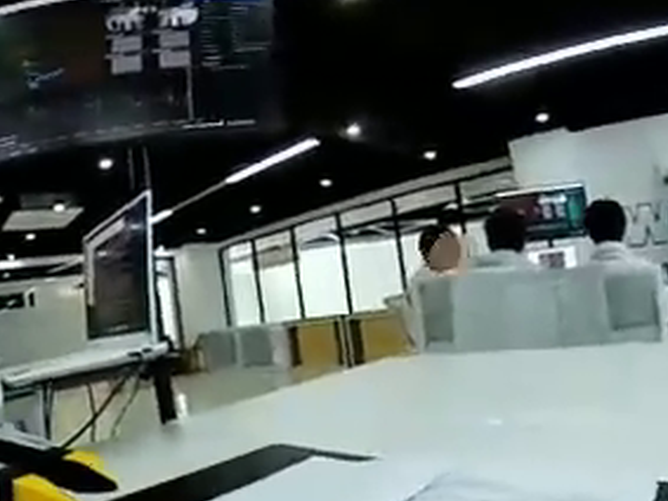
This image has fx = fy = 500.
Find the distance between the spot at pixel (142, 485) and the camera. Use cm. 49.5cm
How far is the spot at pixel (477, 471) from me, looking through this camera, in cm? 41.9cm
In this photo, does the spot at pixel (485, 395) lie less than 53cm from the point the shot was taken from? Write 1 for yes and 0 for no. 0
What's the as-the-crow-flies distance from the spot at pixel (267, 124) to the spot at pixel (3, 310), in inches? 221.6in
